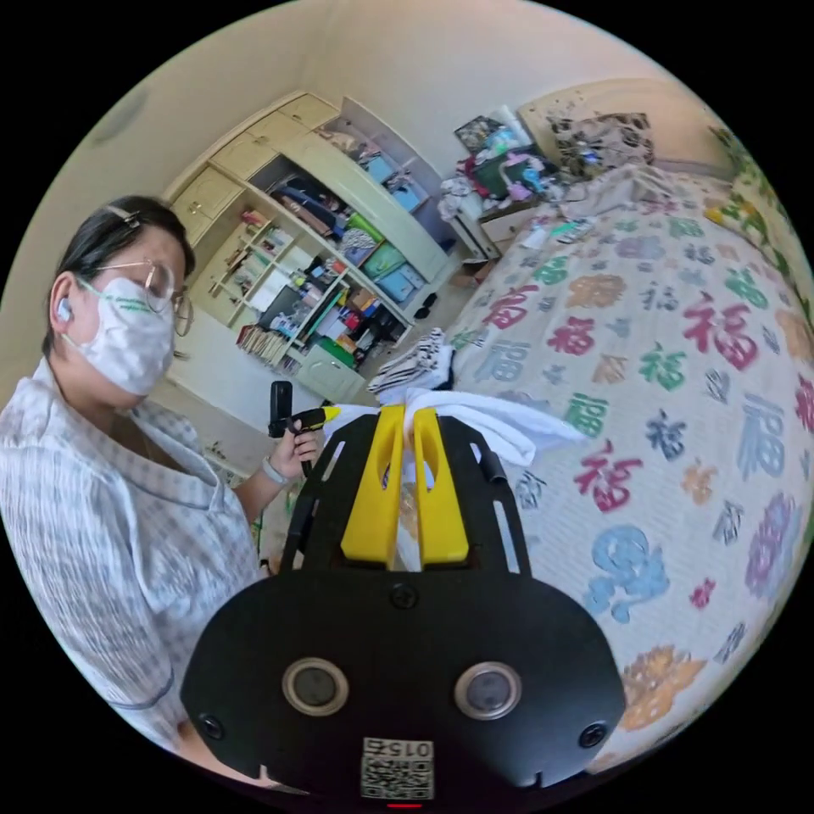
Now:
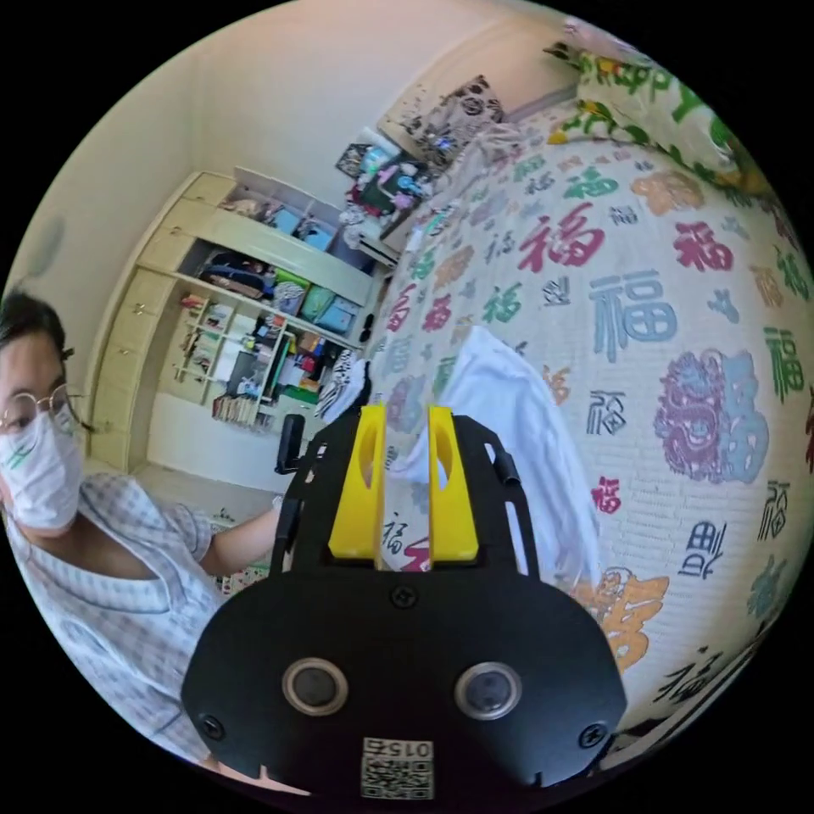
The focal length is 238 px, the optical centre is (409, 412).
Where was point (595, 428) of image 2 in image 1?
[718, 535]
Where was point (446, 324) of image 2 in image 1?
[586, 353]
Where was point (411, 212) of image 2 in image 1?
[526, 207]
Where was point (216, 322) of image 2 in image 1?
[271, 247]
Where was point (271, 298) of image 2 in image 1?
[339, 240]
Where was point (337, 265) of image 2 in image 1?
[416, 231]
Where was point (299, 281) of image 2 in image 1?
[373, 233]
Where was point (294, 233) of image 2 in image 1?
[384, 183]
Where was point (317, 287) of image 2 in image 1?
[390, 246]
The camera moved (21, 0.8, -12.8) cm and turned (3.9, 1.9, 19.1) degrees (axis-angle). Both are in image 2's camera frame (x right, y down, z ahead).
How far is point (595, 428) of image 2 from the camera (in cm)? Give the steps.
Same point in image 1: (718, 535)
Lens distortion: too large to triangulate
Depth by eye ≈ 23.8 cm
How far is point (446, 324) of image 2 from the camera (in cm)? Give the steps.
Same point in image 1: (586, 353)
Lens distortion: too large to triangulate
Depth by eye ≈ 55.6 cm
